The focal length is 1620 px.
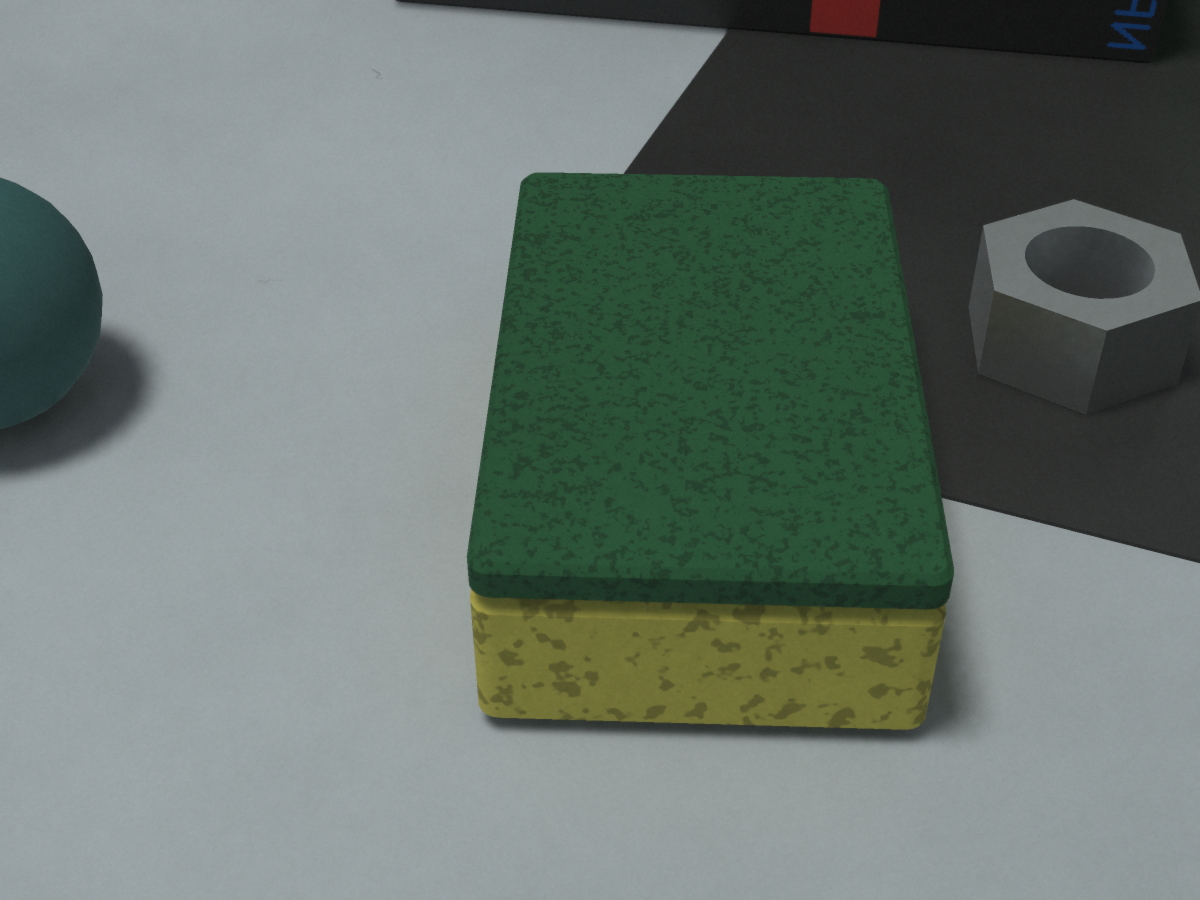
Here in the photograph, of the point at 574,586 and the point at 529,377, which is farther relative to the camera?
the point at 529,377

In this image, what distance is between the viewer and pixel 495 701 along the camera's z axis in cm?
20.8

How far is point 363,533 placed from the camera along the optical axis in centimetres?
24.0

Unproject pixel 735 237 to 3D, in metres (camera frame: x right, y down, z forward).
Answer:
(0.020, -0.032, 0.244)

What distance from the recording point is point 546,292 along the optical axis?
0.767 feet

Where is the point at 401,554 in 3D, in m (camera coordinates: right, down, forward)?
(-0.029, 0.015, 0.236)

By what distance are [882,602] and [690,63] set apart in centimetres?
18.6

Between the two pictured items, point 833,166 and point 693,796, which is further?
point 833,166

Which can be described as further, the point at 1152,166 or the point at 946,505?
the point at 1152,166

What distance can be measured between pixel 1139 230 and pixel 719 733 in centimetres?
11.8

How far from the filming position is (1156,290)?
0.26 m

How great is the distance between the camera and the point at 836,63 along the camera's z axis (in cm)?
34.6

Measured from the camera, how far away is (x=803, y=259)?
240 millimetres

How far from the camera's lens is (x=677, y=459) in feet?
0.68

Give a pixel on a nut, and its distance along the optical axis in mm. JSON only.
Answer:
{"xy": [1079, 332], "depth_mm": 250}

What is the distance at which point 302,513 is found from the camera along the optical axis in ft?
0.80

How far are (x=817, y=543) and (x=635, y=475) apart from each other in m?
0.03
